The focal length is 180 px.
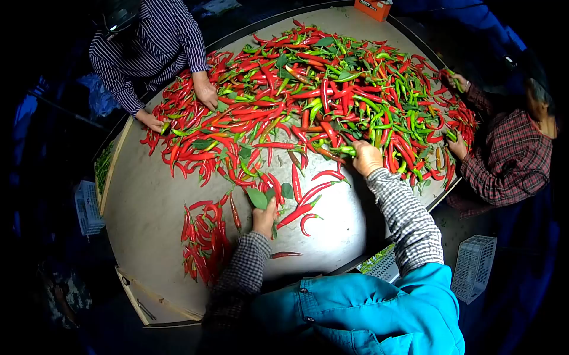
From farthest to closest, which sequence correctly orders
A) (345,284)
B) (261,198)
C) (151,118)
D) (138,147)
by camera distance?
(138,147) > (151,118) > (261,198) > (345,284)

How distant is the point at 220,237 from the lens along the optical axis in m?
0.573

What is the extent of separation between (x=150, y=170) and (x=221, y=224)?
1.550ft

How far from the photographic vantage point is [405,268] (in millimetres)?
251

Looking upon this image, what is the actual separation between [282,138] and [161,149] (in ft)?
1.879

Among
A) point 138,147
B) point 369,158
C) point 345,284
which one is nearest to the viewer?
point 345,284

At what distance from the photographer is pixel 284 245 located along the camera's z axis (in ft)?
1.885

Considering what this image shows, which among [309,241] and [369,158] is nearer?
[369,158]

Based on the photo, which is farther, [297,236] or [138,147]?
[138,147]

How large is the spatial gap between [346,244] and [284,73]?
2.039 feet

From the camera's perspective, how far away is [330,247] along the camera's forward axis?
0.556 metres

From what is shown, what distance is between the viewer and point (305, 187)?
589mm

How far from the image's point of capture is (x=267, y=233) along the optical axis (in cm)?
46.3

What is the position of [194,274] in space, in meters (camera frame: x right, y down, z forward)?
(-0.356, 0.369, 0.577)

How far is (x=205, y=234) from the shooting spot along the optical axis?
600mm

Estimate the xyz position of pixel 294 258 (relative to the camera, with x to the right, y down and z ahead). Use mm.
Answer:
(28, 261, 562)

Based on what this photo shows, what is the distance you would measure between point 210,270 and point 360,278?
0.513 metres

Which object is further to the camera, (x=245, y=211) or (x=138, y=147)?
(x=138, y=147)

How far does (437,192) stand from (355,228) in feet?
1.206

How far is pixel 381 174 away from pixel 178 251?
0.756 metres

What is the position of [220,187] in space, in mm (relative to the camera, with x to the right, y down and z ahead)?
(-236, 28, 634)

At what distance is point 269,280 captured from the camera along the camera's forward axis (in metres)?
0.553

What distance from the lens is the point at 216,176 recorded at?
63.6cm
